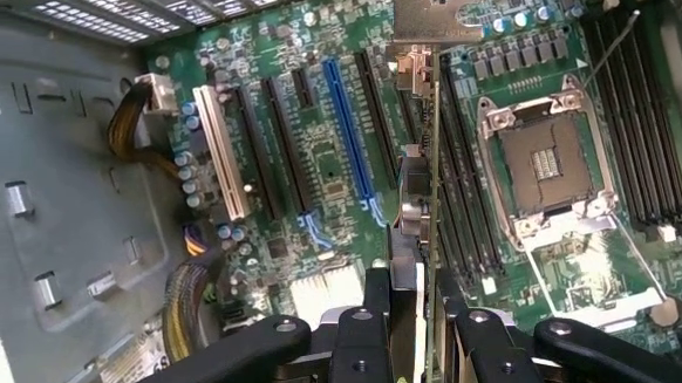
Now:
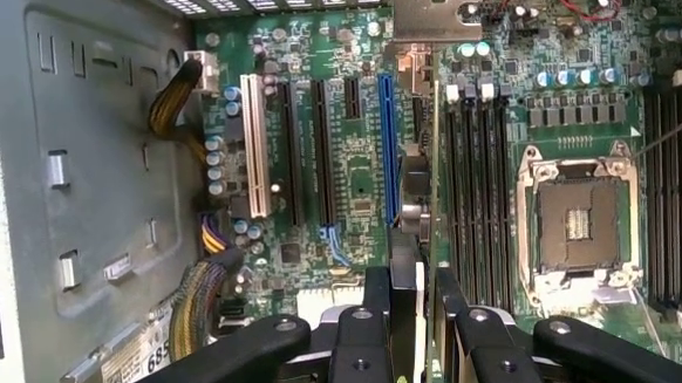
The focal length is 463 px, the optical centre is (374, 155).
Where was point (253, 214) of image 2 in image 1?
[232, 217]
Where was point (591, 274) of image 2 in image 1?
[568, 209]
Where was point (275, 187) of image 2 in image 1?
[248, 188]
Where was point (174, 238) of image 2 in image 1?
[159, 253]
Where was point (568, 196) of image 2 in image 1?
[530, 138]
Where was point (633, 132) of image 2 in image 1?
[579, 64]
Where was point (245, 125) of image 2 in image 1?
[207, 135]
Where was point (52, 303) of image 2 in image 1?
[34, 321]
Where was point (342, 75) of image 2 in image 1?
[290, 69]
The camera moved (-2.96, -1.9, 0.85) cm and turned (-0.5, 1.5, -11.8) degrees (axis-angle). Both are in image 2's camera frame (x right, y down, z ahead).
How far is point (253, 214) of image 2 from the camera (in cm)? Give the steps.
In image 1: (232, 217)
Lens distortion: small
Corrected for the turn = (232, 217) rotated by (0.5, -1.5, 11.8) degrees = (209, 182)
Shift in x = 209 - 253 = -44 px
Pixels from centre = 209 - 374 = -165 px
Depth = (focal length * move right - pixels from centre * move ahead) / shift = (463 * (-2.96) - (-165) * 0.85) / (-44) = (-1370.48 - (-140.25)) / (-44) = -1230.23 / (-44) = 28.0 cm
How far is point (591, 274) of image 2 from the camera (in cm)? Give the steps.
In image 1: (568, 209)
Lens distortion: small
Corrected for the turn = (568, 209) rotated by (0.5, -1.5, 11.8) degrees = (539, 241)
Shift in x = 539 - 591 = -52 px
Pixels from centre = 539 - 374 = 165 px
Depth = (focal length * move right - pixels from centre * move ahead) / shift = (463 * (-2.96) - 165 * 0.85) / (-52) = (-1370.48 - 140.25) / (-52) = -1510.73 / (-52) = 29.1 cm
